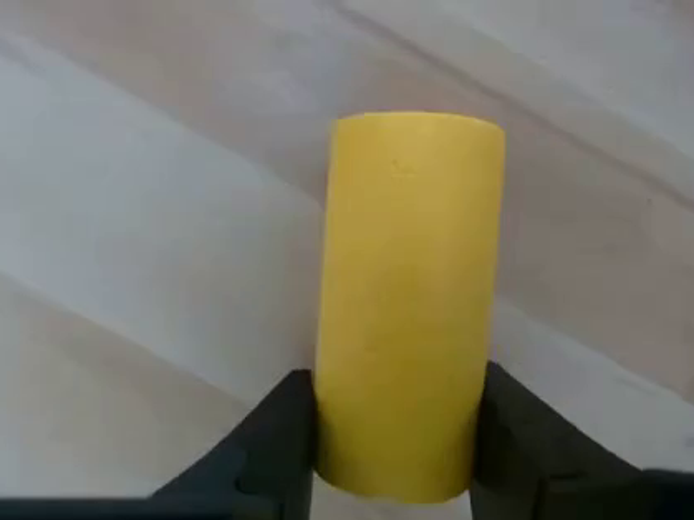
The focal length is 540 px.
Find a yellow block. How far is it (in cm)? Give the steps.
Location: (416, 163)
Opposite edges: (393, 496), (420, 113)
Apparent size = √((420 − 393)² + (496 − 113)²) = 384 px
Physical size ≈ 5.7 cm
Distance = focal length × physical size / apparent size = 540 × 5.7 / 384 = 8.0 cm
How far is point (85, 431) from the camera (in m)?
0.110
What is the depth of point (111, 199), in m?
0.104
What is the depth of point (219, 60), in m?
0.101
